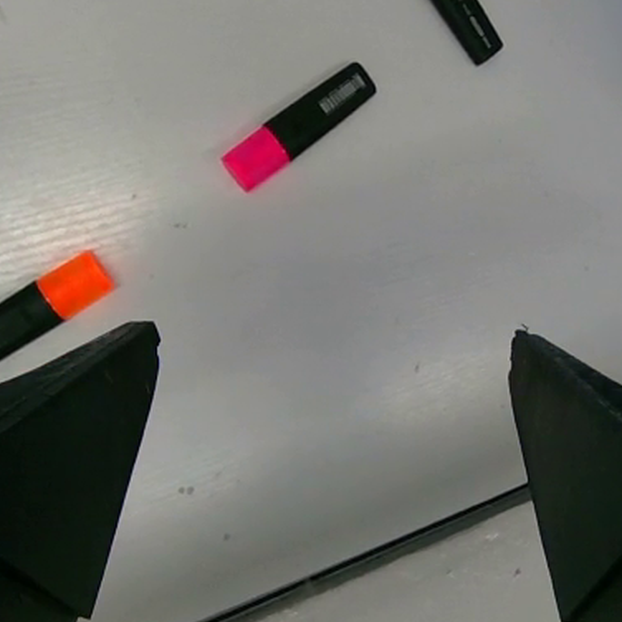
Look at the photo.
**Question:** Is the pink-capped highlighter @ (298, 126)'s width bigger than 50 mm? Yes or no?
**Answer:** No

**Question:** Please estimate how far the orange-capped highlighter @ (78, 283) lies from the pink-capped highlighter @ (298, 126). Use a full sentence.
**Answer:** The direct distance between the orange-capped highlighter @ (78, 283) and the pink-capped highlighter @ (298, 126) works out to 154 mm.

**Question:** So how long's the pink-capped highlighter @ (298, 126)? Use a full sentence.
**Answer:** The real-world length of the pink-capped highlighter @ (298, 126) comes to approximately 105 mm.

